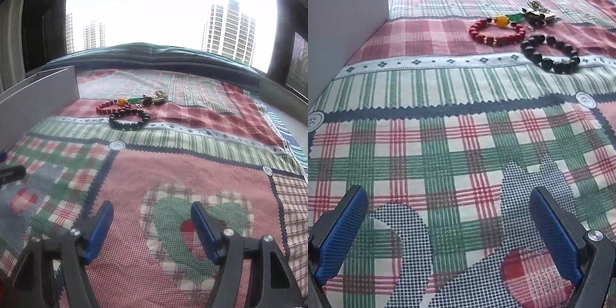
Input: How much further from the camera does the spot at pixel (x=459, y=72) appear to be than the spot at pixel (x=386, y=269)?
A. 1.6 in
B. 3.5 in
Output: B
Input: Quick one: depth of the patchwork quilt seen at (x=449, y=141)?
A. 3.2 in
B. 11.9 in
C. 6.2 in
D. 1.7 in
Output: C
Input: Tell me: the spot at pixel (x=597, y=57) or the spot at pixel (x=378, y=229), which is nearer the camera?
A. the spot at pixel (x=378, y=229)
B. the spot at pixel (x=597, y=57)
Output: A
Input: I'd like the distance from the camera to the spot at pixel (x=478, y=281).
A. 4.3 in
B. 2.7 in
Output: A
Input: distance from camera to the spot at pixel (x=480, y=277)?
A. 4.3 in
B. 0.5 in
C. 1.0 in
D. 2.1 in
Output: A
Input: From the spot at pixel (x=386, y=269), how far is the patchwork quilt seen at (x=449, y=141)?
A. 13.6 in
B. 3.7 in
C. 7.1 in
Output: B
